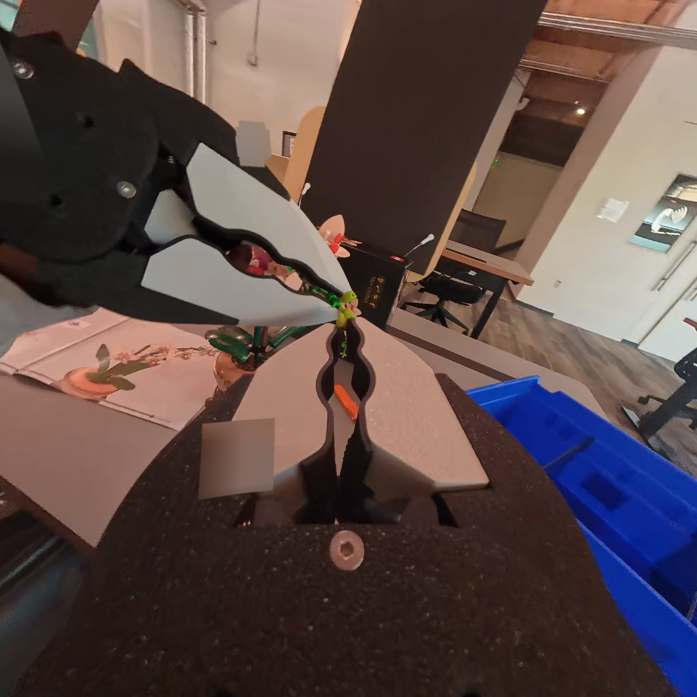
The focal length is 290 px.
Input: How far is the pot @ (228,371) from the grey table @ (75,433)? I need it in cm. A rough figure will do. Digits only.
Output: 15
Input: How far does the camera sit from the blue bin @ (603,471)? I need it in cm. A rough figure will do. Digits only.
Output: 35
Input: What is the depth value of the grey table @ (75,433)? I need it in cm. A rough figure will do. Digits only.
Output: 28
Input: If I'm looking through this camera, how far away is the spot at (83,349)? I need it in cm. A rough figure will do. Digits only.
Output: 37
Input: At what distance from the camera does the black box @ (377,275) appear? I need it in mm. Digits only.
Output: 442
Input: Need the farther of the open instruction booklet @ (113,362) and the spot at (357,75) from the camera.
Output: spot at (357,75)
